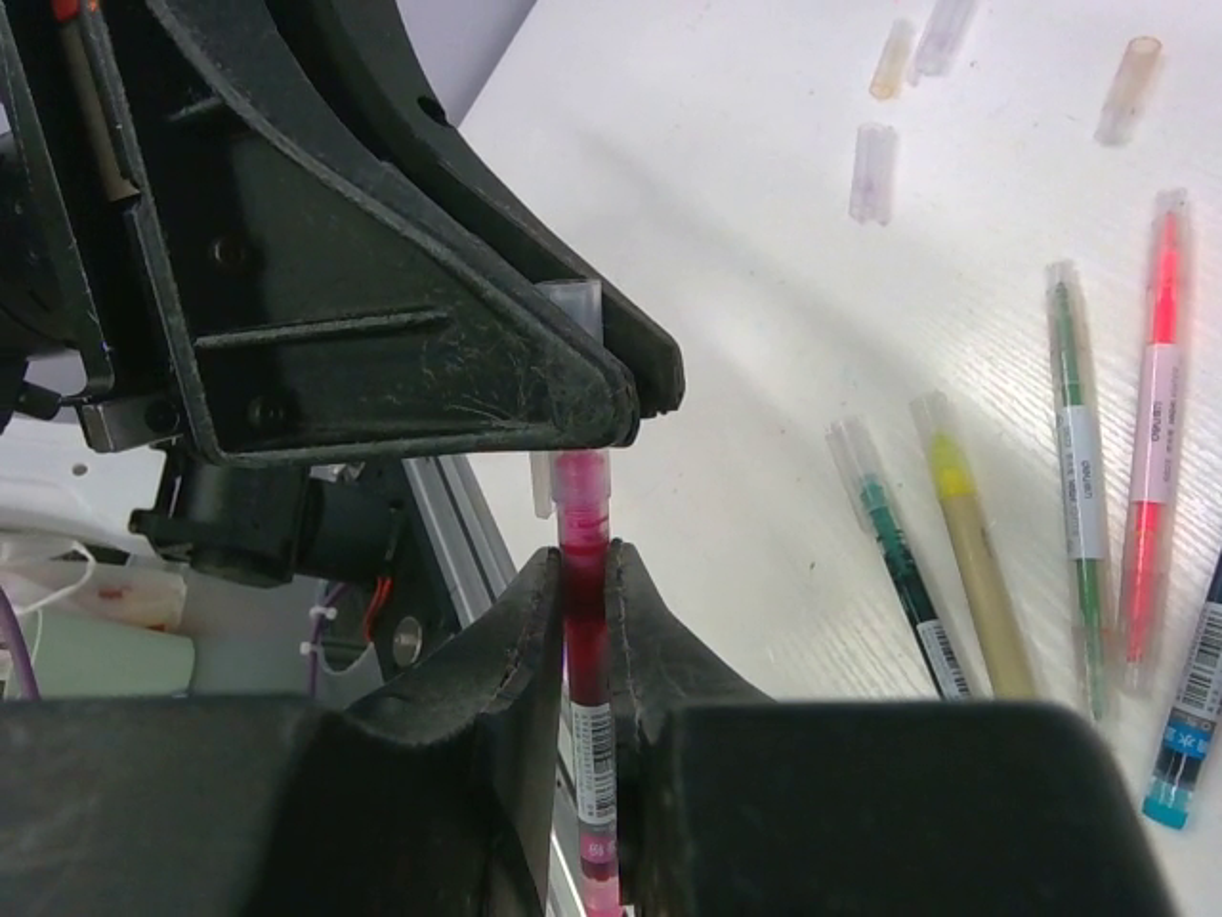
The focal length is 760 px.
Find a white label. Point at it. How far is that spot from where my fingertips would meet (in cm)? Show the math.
Where the fingertips would meet: pixel (587, 560), depth ≈ 14.9 cm
White label: pixel (1075, 421), depth ≈ 23.2 cm
Ahead = object depth - fingertip depth = 23.2 - 14.9 = 8.3 cm
Right of the fingertips ≈ 14.9 cm
Down from the fingertips ≈ -3.2 cm
Total distance = √(ahead² + right² + down²) = √(8.3² + 14.9² + (-3.2)²) = 17.4 cm
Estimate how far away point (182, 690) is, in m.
0.684
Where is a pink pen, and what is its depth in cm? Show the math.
Location: (1159, 400)
Opposite edges: (1133, 688), (1180, 192)
Span in the image = √((1180 - 1133)² + (688 - 192)²) = 498 px
Actual span ≈ 15.3 cm
Depth = focal length × actual span / span in the image = 760 × 15.3 / 498 = 23.3 cm
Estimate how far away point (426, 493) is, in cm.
49.2
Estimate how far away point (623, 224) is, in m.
0.431
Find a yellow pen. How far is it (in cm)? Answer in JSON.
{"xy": [1003, 648], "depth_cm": 23.0}
